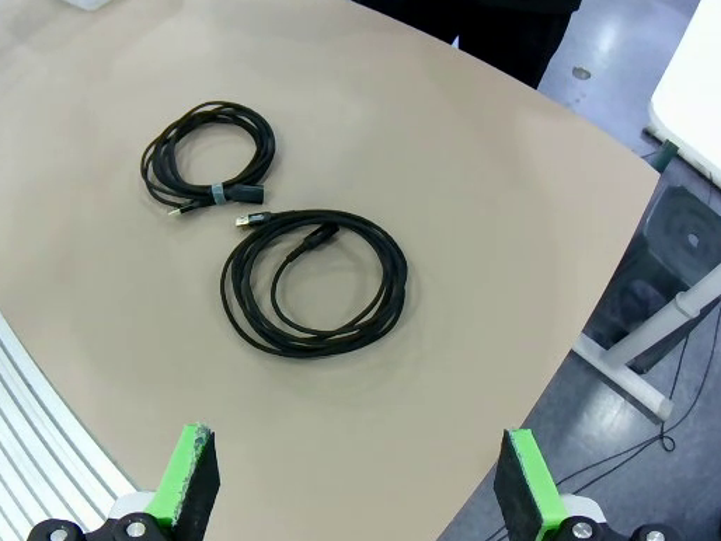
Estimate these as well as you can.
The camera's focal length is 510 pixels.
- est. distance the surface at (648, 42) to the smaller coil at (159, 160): 86 inches
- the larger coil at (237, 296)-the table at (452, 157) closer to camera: the larger coil
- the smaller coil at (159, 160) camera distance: 20 inches
